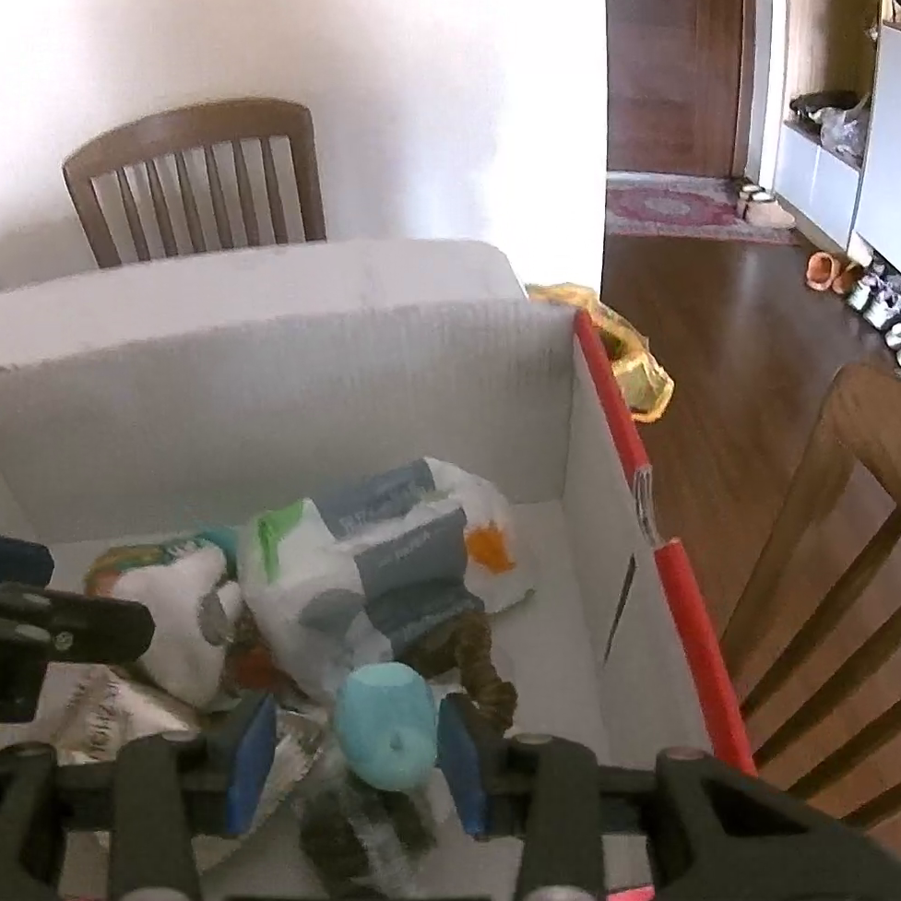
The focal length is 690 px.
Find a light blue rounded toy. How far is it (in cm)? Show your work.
Position in the image: (386, 707)
Edge pixels: (385, 663), (385, 790)
Apparent size = 790 - 663 = 127 px
Actual size ≈ 3.8 cm
Depth = focal length × actual size / apparent size = 690 × 3.8 / 127 = 20.6 cm
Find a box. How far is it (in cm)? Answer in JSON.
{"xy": [156, 436], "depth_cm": 30.1}
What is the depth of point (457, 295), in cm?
47.0
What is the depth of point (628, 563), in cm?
20.6
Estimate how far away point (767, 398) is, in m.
1.510
